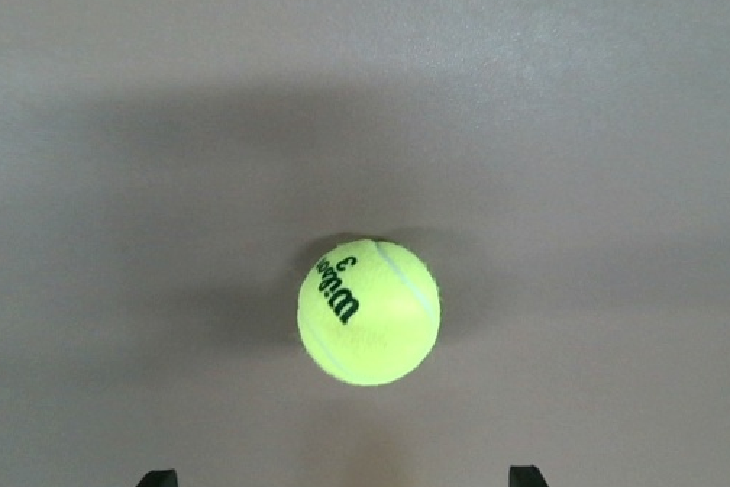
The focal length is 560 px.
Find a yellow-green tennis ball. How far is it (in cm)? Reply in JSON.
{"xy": [370, 296], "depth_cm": 23.9}
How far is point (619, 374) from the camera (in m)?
0.32
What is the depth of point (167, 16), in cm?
25.4
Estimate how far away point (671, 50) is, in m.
0.26
